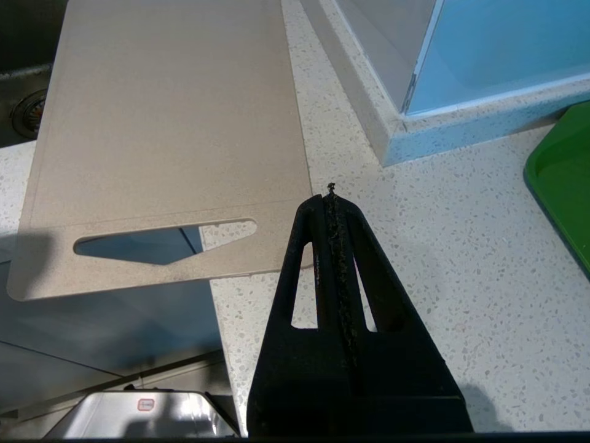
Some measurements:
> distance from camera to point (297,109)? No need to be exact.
Depth: 0.34m.
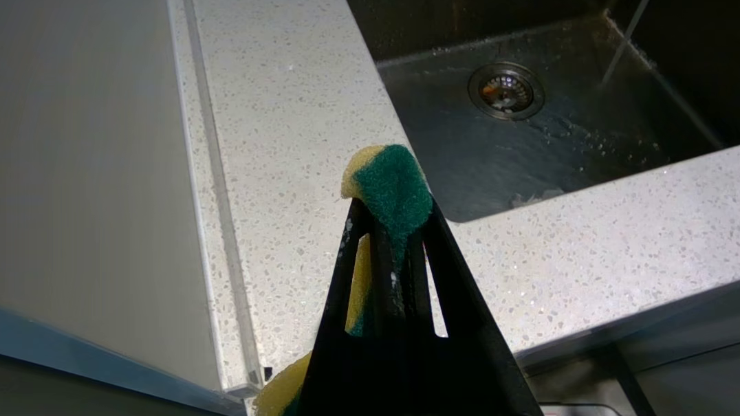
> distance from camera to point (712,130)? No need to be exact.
Depth: 0.65m.
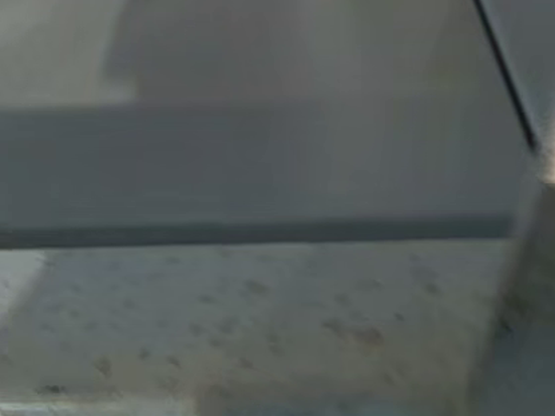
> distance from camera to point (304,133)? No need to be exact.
Depth: 0.25m.
